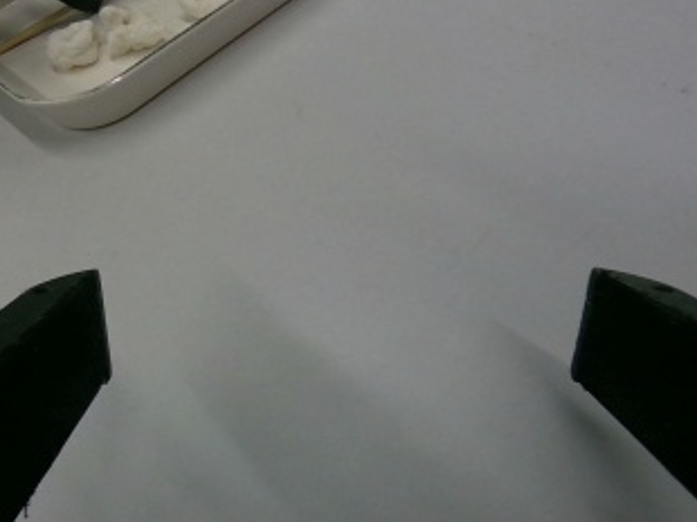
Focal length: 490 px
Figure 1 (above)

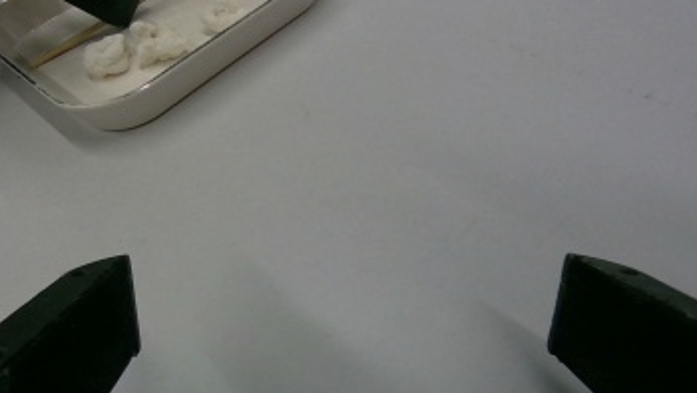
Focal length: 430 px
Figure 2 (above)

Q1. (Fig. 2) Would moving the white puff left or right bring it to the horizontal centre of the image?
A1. Right.

